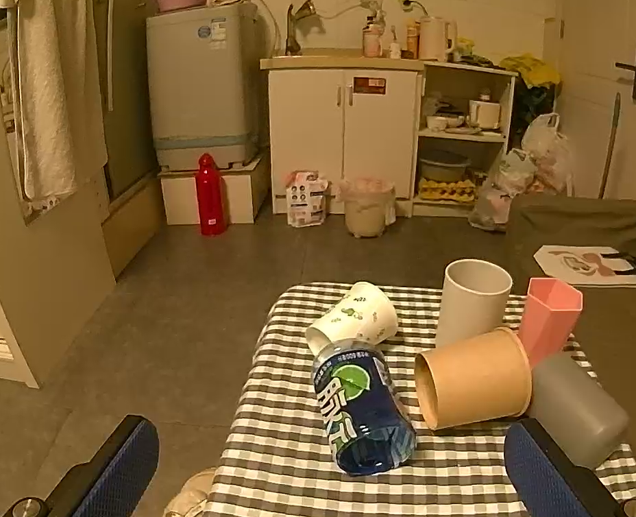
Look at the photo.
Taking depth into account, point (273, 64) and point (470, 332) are 1.76m apart.
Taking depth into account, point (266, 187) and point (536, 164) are 1.41m apart.
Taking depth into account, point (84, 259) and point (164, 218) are 0.76m apart.
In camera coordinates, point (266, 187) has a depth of 2.21m.
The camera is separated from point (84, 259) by 1.35m.
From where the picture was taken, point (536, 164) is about 1.89m away.
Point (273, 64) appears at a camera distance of 1.82m.
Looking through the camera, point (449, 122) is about 2.03m away.
